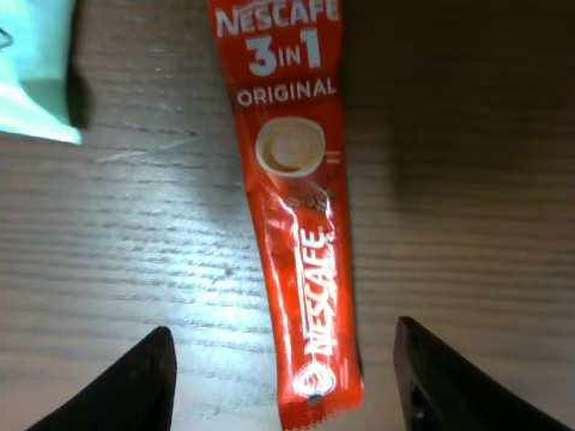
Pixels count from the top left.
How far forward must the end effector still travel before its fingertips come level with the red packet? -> 3.4 cm
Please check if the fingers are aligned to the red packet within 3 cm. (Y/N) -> N
